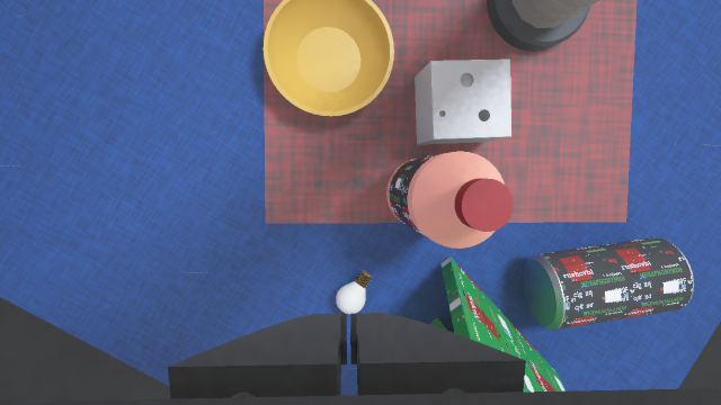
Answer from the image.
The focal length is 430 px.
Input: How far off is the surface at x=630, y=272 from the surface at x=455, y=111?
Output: approximately 0.198m
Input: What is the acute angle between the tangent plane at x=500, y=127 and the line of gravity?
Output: approximately 90 degrees
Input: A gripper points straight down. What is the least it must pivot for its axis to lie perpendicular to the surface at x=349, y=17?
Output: approximately 48 degrees
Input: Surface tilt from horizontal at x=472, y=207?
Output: approximately 0 degrees
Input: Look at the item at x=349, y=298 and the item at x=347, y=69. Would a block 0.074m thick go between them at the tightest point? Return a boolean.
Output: true
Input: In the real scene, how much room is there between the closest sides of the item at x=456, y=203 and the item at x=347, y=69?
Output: approximately 0.060m
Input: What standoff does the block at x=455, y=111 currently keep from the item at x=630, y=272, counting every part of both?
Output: approximately 0.109m
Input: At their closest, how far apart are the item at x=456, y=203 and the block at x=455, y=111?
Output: approximately 0.012m
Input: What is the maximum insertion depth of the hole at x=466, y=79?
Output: approximately 0.005m
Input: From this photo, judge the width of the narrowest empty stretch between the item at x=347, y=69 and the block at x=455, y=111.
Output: approximately 0.026m
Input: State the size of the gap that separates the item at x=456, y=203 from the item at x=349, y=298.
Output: approximately 0.056m
